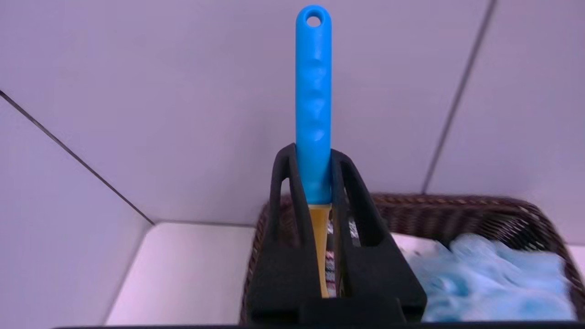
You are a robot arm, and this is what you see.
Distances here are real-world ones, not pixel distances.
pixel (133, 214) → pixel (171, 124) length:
24.1 cm
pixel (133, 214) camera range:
45.8 cm
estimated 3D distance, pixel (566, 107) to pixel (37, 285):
51.6 cm
